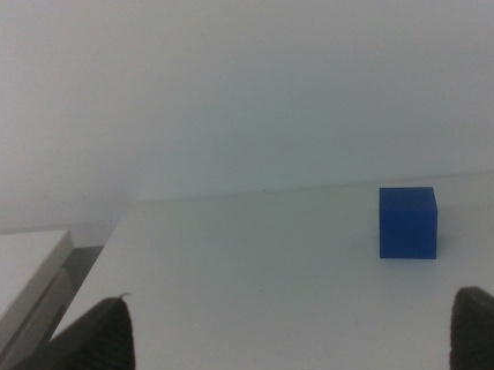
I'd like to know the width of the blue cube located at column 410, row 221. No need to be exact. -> 50 mm
